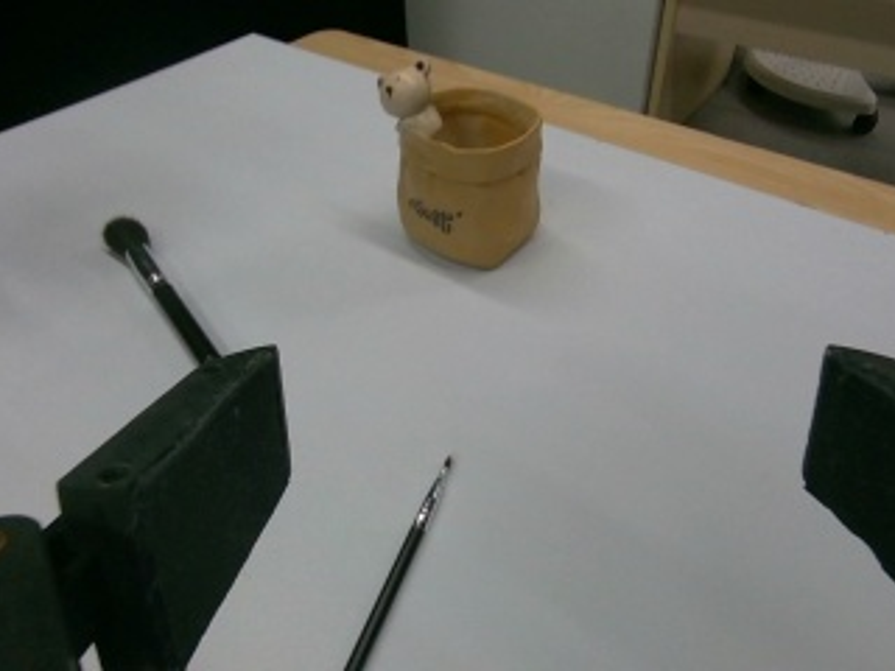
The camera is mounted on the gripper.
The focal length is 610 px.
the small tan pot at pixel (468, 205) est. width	75 millimeters
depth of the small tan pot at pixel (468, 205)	322 millimeters
